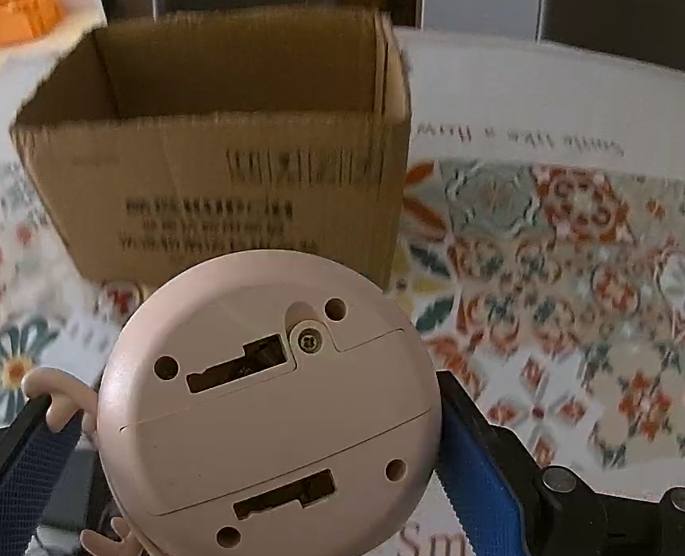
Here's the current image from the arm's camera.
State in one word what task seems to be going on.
Packing

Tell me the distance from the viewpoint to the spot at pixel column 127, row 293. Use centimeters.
~34.8 cm

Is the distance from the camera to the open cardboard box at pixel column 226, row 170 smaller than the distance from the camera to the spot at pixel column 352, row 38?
Yep

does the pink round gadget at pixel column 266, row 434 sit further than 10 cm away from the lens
Nope

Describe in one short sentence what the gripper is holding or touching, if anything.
The gripper is holding a round, pale pink plastic device with two slots and a screw on the side facing the camera.

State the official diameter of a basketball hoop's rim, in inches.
18 inches

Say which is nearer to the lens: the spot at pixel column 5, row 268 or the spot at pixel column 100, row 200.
The spot at pixel column 100, row 200

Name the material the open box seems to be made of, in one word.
Cardboard

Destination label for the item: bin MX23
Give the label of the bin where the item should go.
MX23

